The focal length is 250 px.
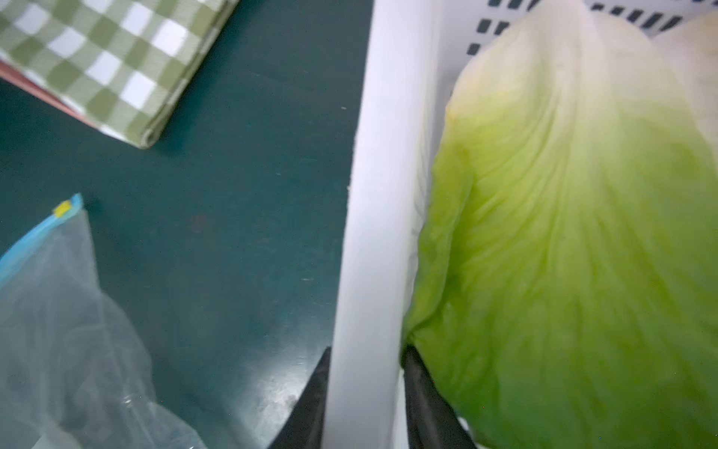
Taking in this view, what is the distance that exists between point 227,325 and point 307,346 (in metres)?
0.07

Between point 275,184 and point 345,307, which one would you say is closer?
point 345,307

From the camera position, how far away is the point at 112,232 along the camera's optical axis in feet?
0.74

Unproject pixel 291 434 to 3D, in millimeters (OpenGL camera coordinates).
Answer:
(-19, -50, -62)

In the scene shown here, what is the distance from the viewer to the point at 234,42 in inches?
9.05

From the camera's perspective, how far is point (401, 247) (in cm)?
7.3

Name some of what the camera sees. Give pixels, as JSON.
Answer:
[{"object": "basket", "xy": [369, 195]}]

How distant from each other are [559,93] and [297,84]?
197mm

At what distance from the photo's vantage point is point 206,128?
22.6cm

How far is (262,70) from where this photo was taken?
22.6cm

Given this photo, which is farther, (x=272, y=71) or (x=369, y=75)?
(x=272, y=71)

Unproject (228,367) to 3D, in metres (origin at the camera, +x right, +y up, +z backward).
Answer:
(-0.116, -0.115, -0.209)

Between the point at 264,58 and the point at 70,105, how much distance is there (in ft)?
0.55

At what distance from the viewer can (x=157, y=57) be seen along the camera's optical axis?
216 mm

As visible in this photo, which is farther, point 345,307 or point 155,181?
point 155,181

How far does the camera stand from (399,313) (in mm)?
73

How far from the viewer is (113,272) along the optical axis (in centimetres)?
22.2

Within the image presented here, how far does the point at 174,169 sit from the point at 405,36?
24.2 cm
